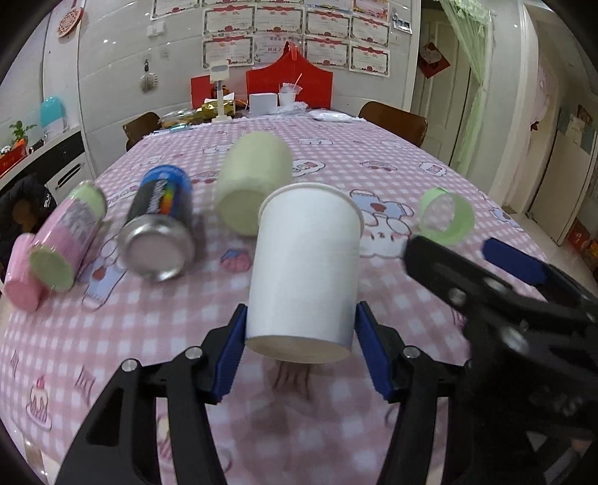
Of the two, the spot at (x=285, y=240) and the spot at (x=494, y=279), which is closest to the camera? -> Should be the spot at (x=494, y=279).
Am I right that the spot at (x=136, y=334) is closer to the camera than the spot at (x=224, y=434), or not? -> no
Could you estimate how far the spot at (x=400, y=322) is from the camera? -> The depth is 6.0 inches.
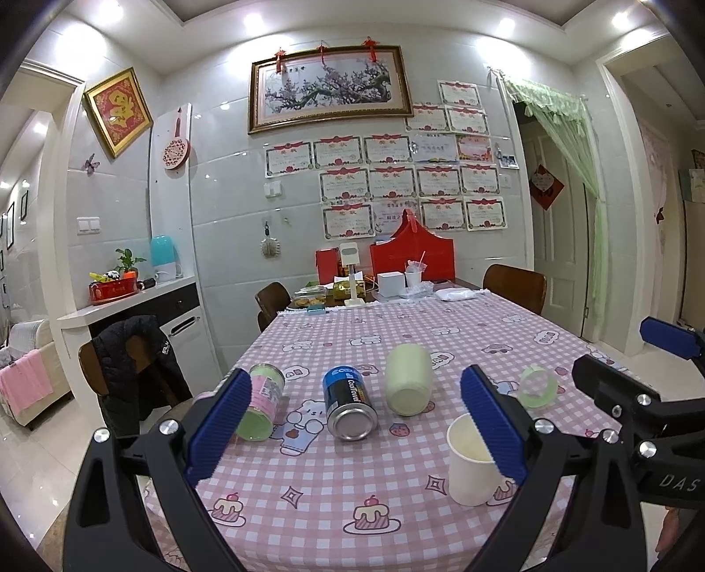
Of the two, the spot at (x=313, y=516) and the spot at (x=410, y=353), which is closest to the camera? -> Should be the spot at (x=313, y=516).
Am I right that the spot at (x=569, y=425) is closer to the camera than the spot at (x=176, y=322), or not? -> yes
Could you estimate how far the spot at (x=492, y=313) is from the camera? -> The depth is 29.0 inches.
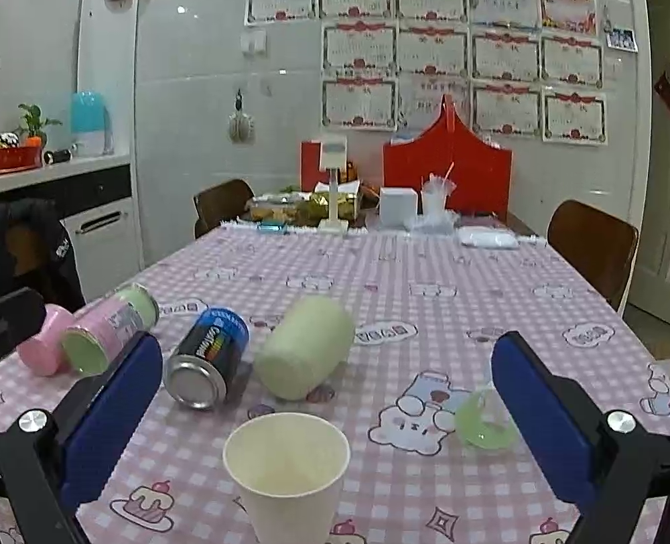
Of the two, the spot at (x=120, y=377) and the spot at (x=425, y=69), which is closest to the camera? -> Should be the spot at (x=120, y=377).
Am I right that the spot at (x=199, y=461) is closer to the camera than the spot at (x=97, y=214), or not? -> yes
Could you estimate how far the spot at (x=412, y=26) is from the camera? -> The depth is 49.1 inches.
